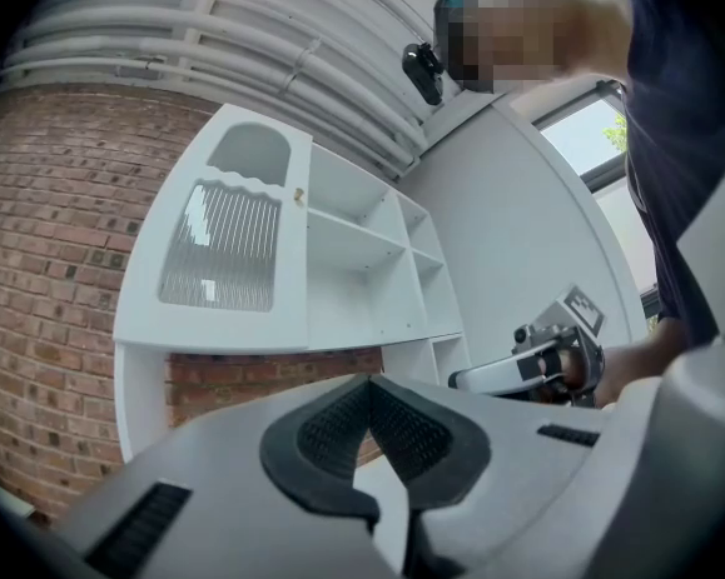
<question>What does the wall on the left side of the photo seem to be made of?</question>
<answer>Reddish-brown bricks</answer>
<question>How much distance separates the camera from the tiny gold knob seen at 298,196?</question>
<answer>15.9 in</answer>
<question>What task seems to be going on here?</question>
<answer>Using hand-held grippers at a white cabinet</answer>
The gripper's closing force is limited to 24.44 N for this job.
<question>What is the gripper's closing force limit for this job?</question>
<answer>24.44 N</answer>
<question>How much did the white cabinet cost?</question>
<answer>I can't tell the cabinet's price from the photo.</answer>
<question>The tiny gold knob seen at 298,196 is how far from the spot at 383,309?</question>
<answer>19.6 in</answer>
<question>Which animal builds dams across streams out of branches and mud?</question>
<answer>Beavers build dams across streams out of branches and mud.</answer>
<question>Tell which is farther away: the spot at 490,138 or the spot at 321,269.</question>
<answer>the spot at 490,138</answer>
